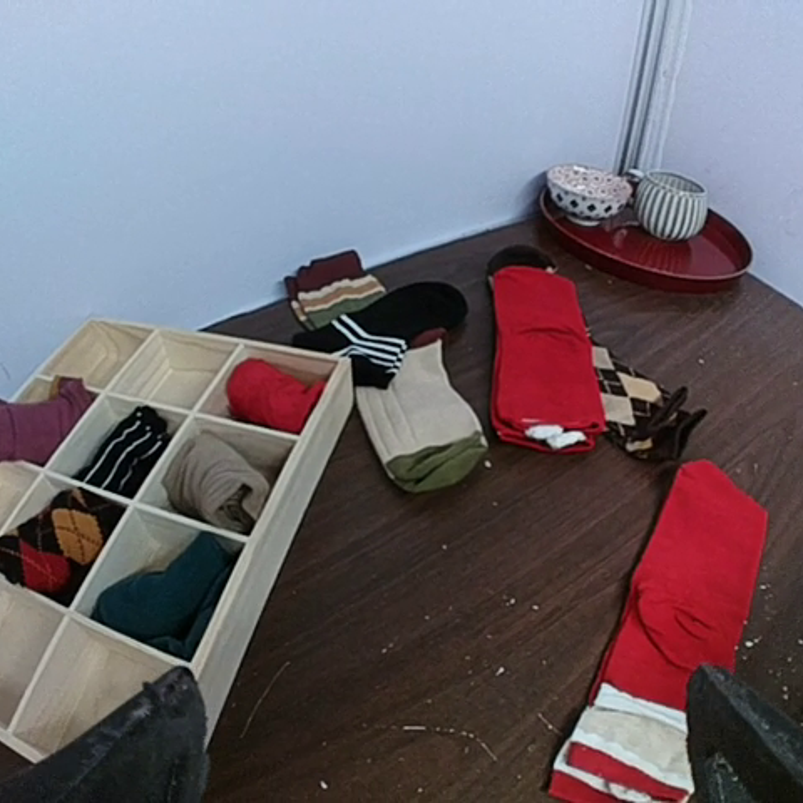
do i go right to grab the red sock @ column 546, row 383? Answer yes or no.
Yes
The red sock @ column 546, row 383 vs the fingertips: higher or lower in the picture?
Higher
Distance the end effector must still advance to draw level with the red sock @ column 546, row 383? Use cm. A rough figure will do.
36 cm
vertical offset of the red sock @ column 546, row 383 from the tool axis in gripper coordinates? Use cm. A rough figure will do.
Down 8 cm
